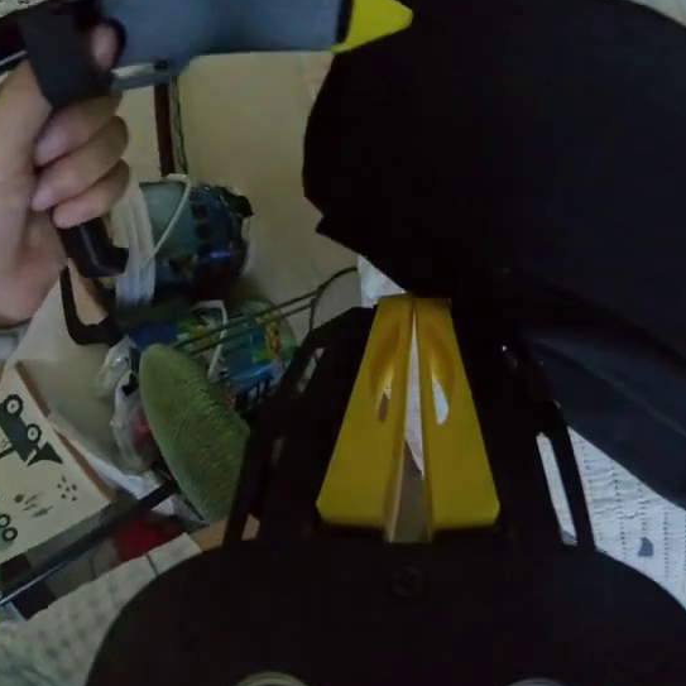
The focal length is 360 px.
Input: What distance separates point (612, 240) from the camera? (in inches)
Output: 3.6 inches
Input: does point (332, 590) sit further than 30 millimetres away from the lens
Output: yep
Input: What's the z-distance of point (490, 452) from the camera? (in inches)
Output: 2.7 inches
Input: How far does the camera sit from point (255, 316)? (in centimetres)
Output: 84.9 centimetres
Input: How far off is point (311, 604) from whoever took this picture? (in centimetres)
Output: 4.7 centimetres
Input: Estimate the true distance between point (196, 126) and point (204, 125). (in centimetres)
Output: 4.2 centimetres
